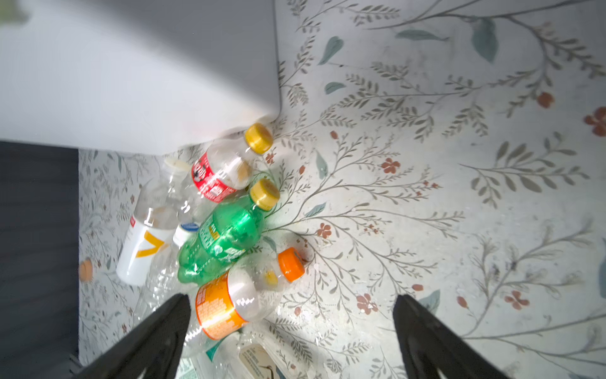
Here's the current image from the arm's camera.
Operator: Estimate the actual length of the green bottle. Report lengths in mm.
Robot: 160 mm
Operator: What's the as-the-crow-flies distance from the green bottle at (230, 231) to the red label at (213, 188) (mm)?
Robot: 51 mm
Operator: 77 mm of clearance, enough for the green bottle? Yes or no?
Robot: yes
Operator: What is the distance between the camera and the red label at (213, 188) (mm)?
Robot: 239 mm
